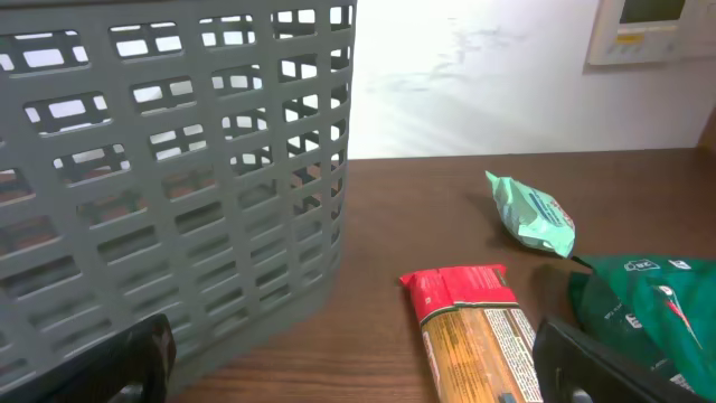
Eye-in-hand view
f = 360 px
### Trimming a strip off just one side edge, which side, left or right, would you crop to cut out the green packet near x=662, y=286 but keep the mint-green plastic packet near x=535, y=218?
right

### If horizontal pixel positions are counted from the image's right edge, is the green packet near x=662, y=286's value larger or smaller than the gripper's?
smaller

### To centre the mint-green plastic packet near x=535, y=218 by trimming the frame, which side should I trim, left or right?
left

